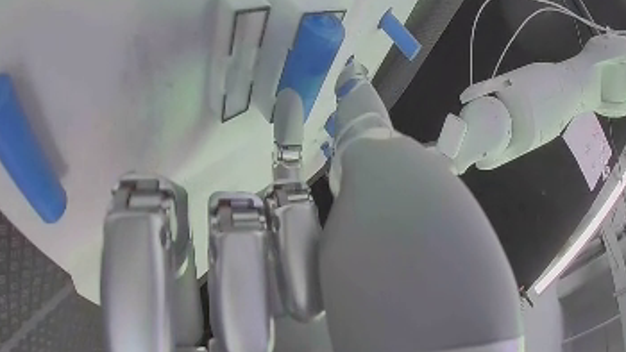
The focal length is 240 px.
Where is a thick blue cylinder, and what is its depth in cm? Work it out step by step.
Location: (319, 40)
Endpoints: (289, 54), (328, 69)
Apparent size = sqrt((328 - 289)^2 + (69 - 54)^2) = 42 px
Actual size: about 2.2 cm
Distance = focal length * actual size / apparent size = 240 * 2.2 / 42 = 12.6 cm
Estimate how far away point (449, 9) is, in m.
0.496
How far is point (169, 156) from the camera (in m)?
0.119
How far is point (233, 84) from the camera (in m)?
0.112
